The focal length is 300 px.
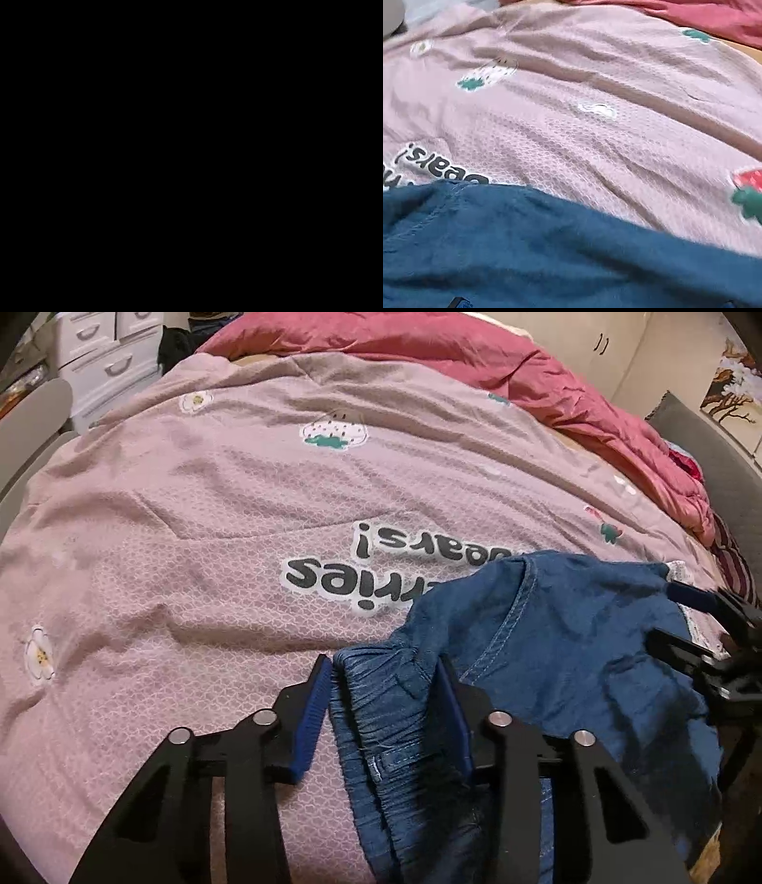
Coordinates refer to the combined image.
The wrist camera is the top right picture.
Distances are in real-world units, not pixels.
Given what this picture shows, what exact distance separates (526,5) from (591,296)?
1.239 ft

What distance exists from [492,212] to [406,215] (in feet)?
0.22

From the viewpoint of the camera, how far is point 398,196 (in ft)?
0.60

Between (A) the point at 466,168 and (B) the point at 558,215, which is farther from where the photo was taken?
(A) the point at 466,168

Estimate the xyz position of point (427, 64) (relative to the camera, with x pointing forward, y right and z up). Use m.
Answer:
(0.355, -0.189, 0.126)

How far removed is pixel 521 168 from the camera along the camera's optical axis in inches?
8.23

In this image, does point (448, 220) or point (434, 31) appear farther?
point (434, 31)

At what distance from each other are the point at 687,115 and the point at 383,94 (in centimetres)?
33.0

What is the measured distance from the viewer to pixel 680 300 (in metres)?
0.13

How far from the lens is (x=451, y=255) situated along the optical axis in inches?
5.76

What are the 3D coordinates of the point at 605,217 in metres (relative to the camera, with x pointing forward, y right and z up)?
(0.163, 0.018, -0.035)

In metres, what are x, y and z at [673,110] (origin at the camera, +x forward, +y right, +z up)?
(0.256, 0.088, 0.041)

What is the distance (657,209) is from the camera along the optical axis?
18.3cm

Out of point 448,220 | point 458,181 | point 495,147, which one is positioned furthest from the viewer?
point 495,147

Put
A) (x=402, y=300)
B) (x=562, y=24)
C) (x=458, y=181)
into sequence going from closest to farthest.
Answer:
(x=402, y=300), (x=458, y=181), (x=562, y=24)

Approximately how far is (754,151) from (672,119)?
7.5cm

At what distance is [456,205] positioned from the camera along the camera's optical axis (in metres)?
0.17

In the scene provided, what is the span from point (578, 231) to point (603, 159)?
0.242 ft

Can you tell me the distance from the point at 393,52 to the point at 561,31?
25.9cm

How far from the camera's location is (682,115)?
0.827 feet

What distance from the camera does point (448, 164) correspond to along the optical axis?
0.721 feet

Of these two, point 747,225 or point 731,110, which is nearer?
point 747,225

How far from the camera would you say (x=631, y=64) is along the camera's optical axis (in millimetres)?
301
